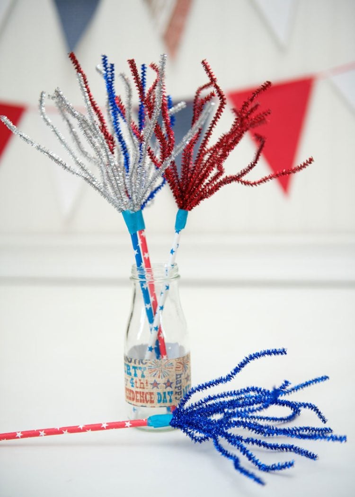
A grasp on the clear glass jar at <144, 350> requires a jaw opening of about five centimetres.
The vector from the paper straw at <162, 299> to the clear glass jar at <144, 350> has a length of five centimetres.
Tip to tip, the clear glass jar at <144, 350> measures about thirteen centimetres.
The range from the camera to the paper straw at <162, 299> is sixty-nine centimetres.
